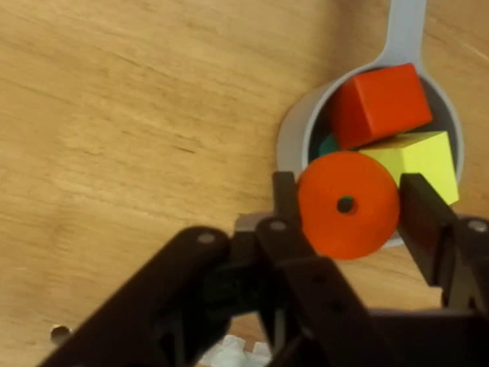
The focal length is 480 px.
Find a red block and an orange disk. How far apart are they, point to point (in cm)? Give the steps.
Red block: pixel (392, 101), depth ≈ 21.1 cm
Orange disk: pixel (343, 234), depth ≈ 16.4 cm
Difference across the image ≈ 5.8 cm
Depth difference = 21.1 - 16.4 = 4.7 cm
Straight-line distance = √(difference across the image² + depth difference²) = √(5.8² + 4.7²) = 7.5 cm
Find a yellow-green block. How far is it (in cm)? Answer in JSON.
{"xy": [428, 162], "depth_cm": 22.1}
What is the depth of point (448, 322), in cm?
9.4
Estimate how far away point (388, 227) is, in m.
0.166
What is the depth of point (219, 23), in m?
0.259
